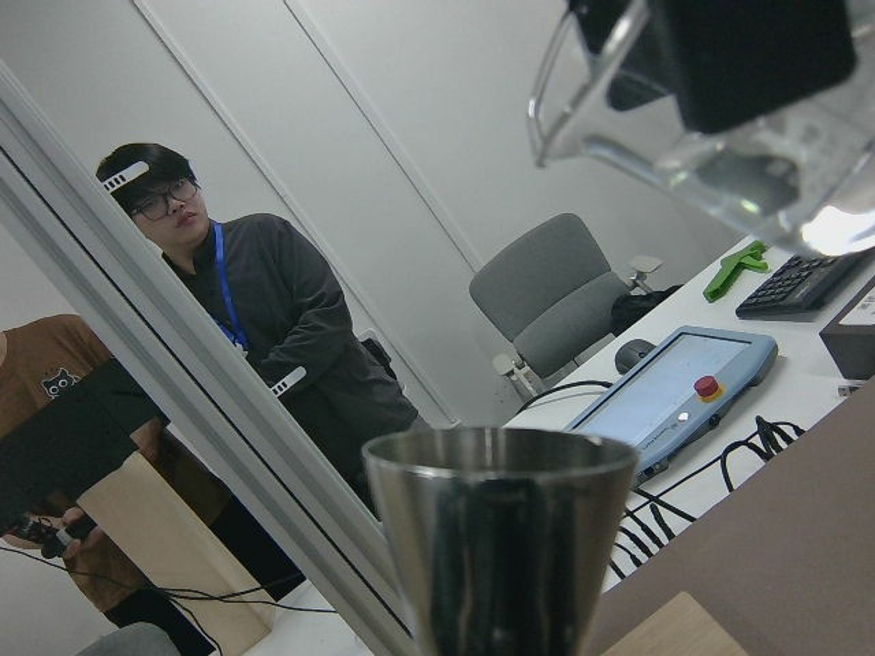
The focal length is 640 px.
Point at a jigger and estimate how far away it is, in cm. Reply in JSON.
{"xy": [499, 518], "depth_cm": 19.2}
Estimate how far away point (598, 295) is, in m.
2.062
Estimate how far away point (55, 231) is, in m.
0.416
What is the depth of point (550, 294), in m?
2.098
